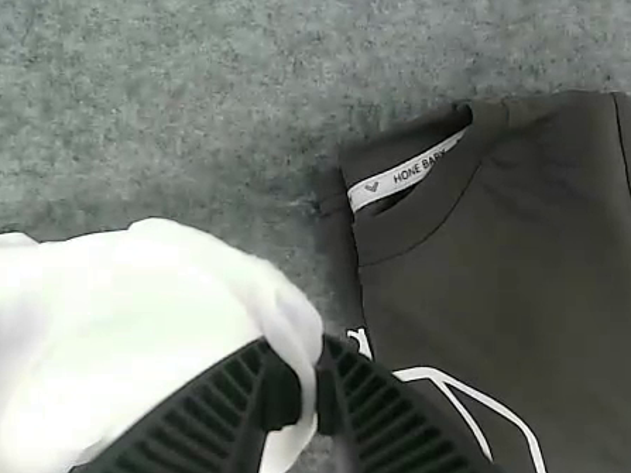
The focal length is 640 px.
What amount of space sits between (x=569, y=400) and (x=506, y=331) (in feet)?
0.123

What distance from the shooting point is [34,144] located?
0.274 m

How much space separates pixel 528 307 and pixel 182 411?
0.192 m

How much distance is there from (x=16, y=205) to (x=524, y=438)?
0.229m

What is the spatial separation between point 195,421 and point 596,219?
212 mm

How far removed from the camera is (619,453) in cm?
26.0

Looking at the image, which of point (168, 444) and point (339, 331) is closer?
point (168, 444)

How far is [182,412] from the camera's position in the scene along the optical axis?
10.4 cm

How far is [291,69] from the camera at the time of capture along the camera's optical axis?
0.929 feet

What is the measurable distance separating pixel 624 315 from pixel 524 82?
0.111m

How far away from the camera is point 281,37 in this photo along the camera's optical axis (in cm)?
28.4

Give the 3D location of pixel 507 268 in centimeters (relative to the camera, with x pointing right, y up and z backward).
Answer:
(8.0, -1.3, -26.4)

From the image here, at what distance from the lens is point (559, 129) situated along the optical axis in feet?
0.869

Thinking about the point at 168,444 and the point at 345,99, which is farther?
the point at 345,99

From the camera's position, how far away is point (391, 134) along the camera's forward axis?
0.896ft

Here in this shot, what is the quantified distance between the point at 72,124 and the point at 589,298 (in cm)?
22.8

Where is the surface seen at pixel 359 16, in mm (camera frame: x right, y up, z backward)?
(20, 98, -287)

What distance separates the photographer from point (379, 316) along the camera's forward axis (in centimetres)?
26.1

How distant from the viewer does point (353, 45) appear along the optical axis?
0.938 feet

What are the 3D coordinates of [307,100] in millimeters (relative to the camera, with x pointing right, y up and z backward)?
(-4, 60, -283)
